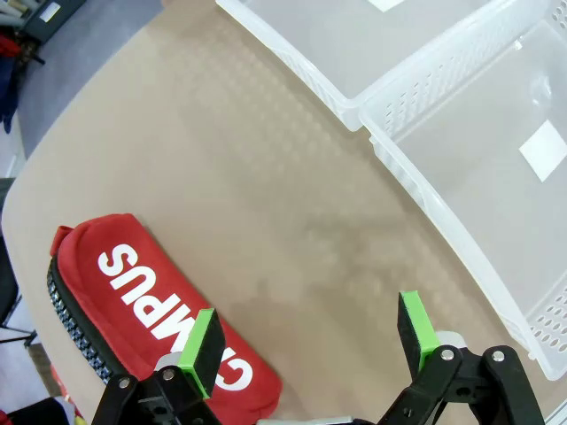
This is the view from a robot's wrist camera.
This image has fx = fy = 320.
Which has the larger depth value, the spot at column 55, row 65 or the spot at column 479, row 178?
the spot at column 55, row 65
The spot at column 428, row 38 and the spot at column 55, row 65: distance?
approx. 244 cm
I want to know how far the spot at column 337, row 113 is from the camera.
approx. 23 cm
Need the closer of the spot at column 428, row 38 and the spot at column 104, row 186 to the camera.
the spot at column 428, row 38
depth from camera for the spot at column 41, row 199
approx. 32 cm
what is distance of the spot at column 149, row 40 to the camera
approx. 31 cm
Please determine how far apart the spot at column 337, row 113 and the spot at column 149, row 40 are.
approx. 24 cm
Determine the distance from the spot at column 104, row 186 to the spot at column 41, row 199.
approx. 12 cm
